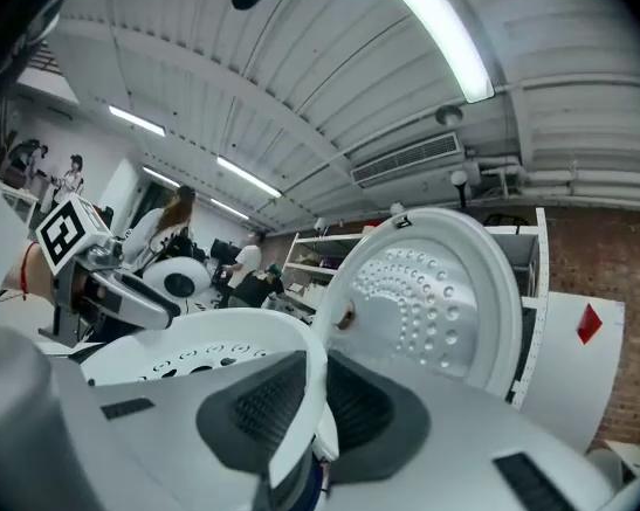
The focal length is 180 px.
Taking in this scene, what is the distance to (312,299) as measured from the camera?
1945 millimetres

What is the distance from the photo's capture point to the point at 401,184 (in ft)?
5.79

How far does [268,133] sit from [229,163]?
766 millimetres

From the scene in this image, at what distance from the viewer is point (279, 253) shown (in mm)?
4940

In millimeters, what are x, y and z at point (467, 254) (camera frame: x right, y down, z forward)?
(109, -2, 110)

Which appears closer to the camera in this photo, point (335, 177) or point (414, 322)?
point (414, 322)

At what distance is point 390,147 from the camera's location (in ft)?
5.71

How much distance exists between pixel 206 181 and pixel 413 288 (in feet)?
18.10

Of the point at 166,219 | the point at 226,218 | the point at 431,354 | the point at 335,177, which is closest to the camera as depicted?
the point at 431,354

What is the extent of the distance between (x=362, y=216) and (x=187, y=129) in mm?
3338

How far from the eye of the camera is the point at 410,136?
149.4cm

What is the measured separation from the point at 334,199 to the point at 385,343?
325.3cm

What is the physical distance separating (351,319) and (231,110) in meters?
2.77

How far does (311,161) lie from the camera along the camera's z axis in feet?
7.95

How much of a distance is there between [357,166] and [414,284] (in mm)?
2423

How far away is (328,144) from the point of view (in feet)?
6.43

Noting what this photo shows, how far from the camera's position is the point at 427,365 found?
10.3 centimetres

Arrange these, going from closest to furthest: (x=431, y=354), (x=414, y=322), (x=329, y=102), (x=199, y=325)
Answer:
(x=431, y=354) → (x=414, y=322) → (x=199, y=325) → (x=329, y=102)

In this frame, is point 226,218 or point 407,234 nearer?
point 407,234

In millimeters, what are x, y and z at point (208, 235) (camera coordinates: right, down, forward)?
(-3608, -680, 5171)

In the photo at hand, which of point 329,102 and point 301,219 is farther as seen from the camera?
point 301,219

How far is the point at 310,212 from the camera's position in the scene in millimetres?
4088

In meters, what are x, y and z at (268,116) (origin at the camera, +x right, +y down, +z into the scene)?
(-0.539, -1.491, 1.580)
